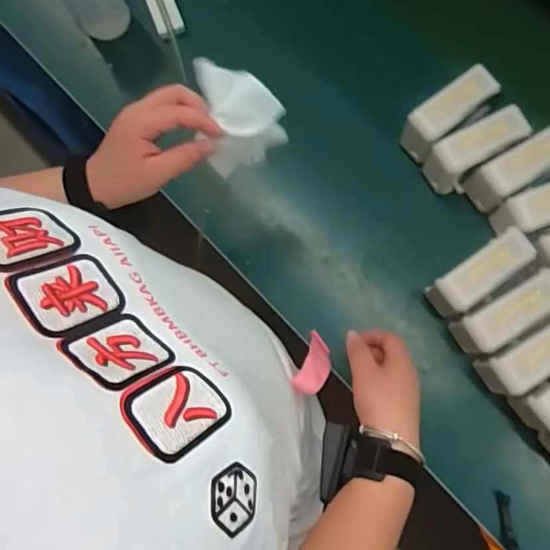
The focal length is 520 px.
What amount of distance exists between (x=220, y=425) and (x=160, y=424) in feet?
0.11

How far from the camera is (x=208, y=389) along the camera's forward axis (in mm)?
287

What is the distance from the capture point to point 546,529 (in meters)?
0.62

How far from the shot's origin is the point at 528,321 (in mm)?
573

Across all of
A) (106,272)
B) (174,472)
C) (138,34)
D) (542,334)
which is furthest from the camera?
(138,34)

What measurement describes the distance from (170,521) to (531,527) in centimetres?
56.4

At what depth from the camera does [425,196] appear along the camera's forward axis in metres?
0.79

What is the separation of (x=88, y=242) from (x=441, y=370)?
50.2 cm

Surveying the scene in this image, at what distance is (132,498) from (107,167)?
32.5 centimetres

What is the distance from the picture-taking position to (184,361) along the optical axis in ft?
0.98

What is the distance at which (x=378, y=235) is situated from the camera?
81.7cm

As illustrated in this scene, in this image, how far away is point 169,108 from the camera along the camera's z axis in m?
0.46

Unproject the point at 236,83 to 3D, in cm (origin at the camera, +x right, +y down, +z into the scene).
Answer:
(-3.4, -17.8, 48.0)

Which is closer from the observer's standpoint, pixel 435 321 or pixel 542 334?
pixel 542 334

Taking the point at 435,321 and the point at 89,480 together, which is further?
the point at 435,321

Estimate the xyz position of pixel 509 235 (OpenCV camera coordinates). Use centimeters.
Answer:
(27.9, -4.6, 59.2)

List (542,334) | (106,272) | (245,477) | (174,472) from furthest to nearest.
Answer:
(542,334)
(106,272)
(245,477)
(174,472)

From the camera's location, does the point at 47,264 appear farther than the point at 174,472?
Yes

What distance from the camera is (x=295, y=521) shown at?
1.657ft

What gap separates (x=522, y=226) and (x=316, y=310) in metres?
0.28

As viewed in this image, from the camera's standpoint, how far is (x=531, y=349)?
1.862ft

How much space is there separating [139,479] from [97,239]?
146 millimetres

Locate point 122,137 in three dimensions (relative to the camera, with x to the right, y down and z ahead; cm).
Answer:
(-13.0, -11.9, 46.0)
